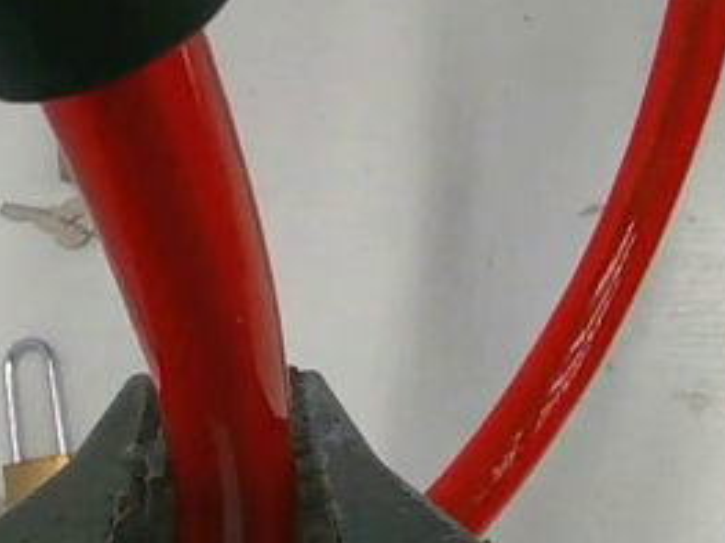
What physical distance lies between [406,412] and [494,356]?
0.04m

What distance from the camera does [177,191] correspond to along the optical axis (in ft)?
0.30

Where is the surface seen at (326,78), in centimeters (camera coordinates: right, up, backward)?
(-1.4, 7.0, -39.6)

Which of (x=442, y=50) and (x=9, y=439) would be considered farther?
(x=9, y=439)

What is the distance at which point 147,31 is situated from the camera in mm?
81

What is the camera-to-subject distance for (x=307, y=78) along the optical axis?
398 mm

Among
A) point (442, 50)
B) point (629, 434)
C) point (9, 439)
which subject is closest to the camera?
point (629, 434)

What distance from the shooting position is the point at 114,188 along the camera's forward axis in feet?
0.30

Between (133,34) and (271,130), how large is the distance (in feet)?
1.05

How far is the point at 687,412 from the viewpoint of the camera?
0.35 metres

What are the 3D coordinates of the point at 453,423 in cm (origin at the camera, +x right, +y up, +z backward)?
(3.0, -5.1, -37.1)

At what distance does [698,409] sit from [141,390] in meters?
0.26

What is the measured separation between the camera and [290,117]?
0.40 m

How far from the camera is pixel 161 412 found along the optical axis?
12.2 centimetres

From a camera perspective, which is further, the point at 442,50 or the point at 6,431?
the point at 6,431

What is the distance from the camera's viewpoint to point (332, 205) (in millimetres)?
390

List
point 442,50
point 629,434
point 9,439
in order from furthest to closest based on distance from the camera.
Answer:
1. point 9,439
2. point 442,50
3. point 629,434

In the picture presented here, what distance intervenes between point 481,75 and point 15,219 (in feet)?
0.62

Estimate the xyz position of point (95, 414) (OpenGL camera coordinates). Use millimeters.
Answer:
(-102, -55, -406)

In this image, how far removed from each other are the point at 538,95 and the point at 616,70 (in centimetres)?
2.6

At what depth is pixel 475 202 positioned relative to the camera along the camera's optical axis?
37.7 cm

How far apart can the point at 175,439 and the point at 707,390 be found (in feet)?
0.89

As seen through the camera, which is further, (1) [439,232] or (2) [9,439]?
(2) [9,439]
